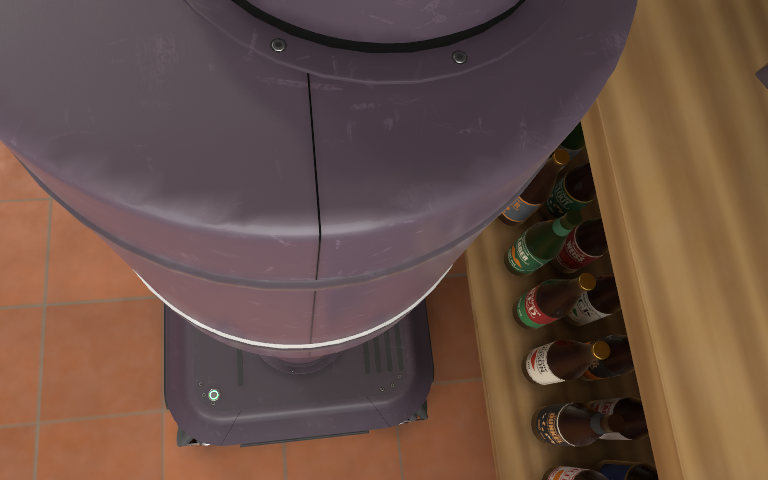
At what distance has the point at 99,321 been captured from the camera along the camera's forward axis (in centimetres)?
134.1

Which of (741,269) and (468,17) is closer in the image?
(468,17)

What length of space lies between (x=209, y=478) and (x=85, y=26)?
4.065ft

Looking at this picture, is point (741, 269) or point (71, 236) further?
point (71, 236)

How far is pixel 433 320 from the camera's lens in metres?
1.436

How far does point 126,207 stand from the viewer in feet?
0.635

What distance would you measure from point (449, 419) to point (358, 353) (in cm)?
32.3

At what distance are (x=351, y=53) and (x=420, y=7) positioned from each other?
0.106 feet

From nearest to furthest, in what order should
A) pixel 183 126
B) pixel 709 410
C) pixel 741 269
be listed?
pixel 183 126
pixel 709 410
pixel 741 269

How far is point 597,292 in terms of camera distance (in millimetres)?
1093

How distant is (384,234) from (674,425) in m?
0.421

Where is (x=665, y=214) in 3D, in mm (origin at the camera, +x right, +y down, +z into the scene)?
(265, -24, 573)

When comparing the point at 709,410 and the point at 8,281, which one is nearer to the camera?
the point at 709,410

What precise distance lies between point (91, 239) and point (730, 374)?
1303mm

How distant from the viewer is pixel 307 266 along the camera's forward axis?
232 millimetres

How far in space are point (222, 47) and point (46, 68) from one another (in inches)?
2.26

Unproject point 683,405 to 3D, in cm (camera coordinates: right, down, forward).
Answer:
(25.6, 14.1, 51.9)

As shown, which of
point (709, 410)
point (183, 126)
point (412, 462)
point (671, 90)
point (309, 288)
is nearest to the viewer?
point (183, 126)

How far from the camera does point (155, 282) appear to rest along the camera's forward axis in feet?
1.101

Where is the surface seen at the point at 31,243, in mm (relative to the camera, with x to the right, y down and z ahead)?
(-795, 8, 1373)

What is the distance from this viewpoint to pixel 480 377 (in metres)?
1.410

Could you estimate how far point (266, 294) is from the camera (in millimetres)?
278

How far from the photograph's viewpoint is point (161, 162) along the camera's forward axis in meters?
0.197
